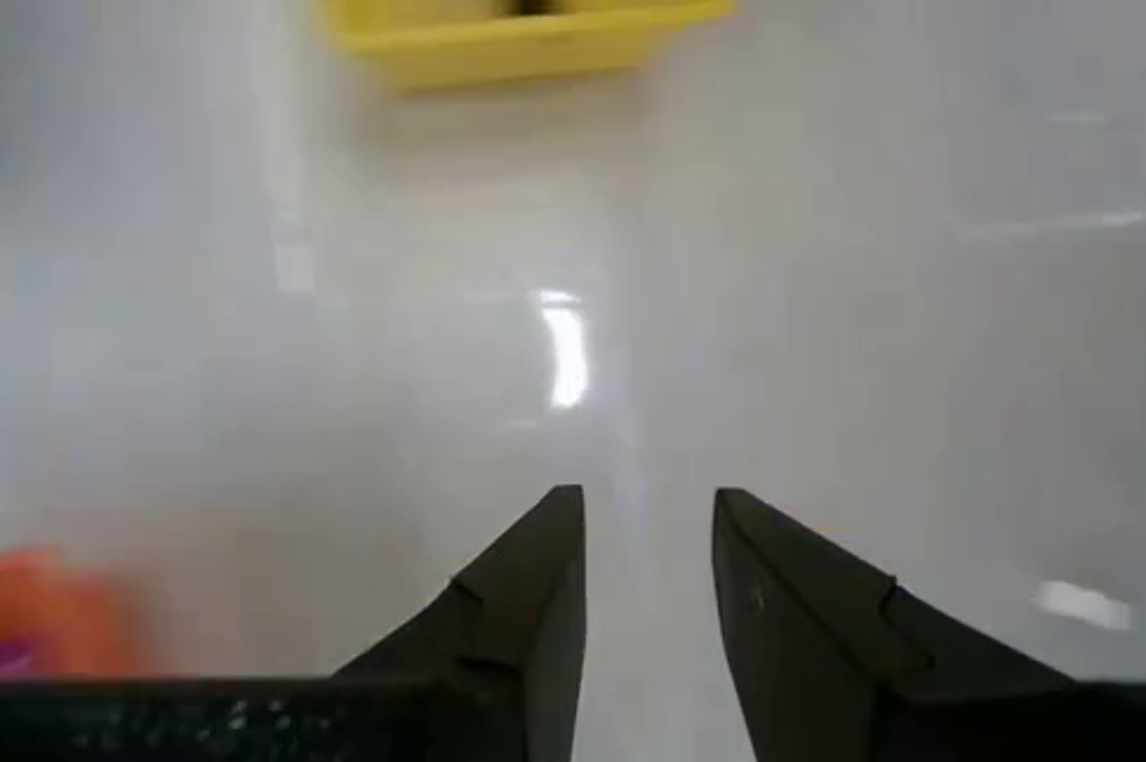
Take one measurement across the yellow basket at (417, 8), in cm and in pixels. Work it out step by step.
Actual size ~ 9.4 cm
Edge pixels: (328, 23), (685, 23)
Size in the image = 685 - 328 = 357 px
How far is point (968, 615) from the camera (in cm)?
27.6
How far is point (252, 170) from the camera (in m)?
0.237
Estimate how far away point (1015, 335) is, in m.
0.286
